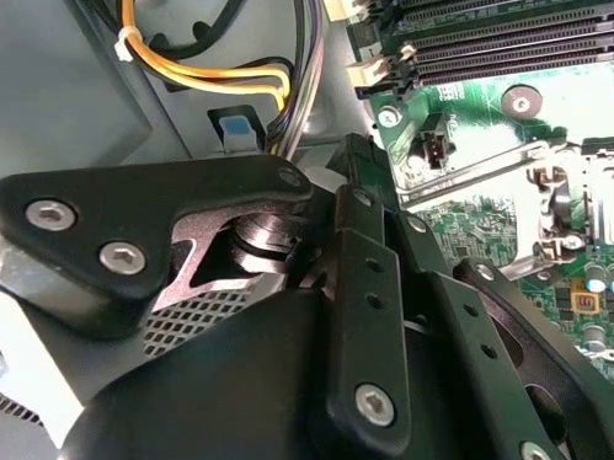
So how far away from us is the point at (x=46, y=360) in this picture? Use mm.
69

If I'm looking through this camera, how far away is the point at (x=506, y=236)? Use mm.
179

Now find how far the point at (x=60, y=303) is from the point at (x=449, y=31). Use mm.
120

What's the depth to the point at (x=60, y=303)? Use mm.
71

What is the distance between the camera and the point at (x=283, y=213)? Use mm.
111

